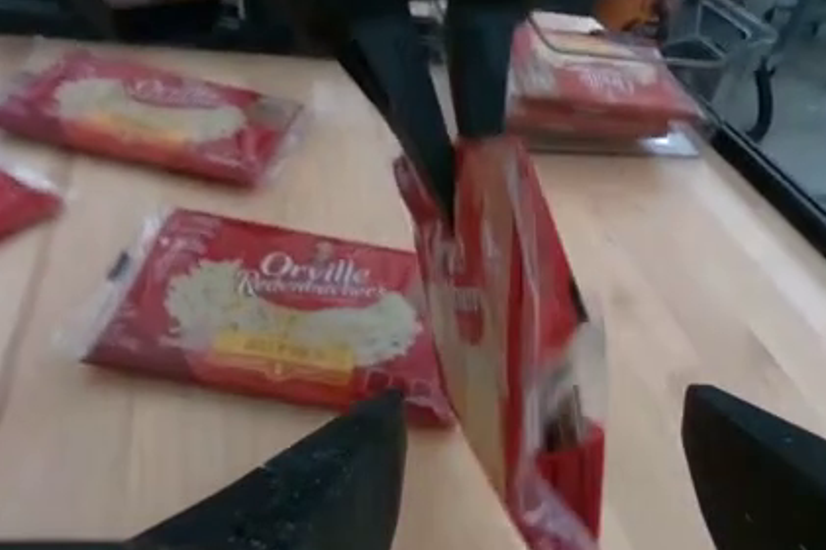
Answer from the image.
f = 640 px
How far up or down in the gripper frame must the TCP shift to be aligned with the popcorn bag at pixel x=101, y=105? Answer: Up: 33 millimeters
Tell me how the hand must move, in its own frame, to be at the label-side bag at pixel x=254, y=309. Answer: Left: 116 millimeters / down: 50 millimeters / forward: 176 millimeters
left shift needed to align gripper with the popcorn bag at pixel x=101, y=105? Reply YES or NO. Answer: YES
